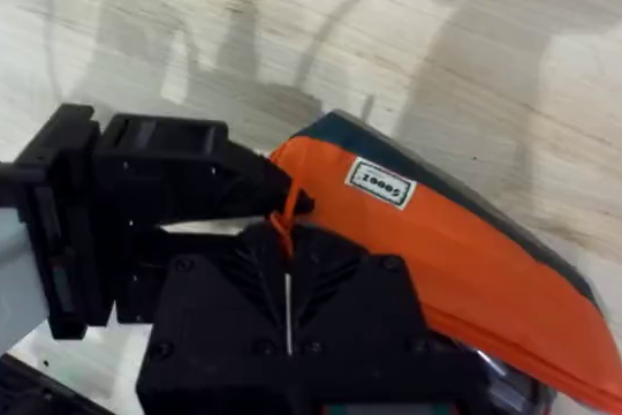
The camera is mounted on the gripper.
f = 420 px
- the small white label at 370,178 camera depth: 24 cm
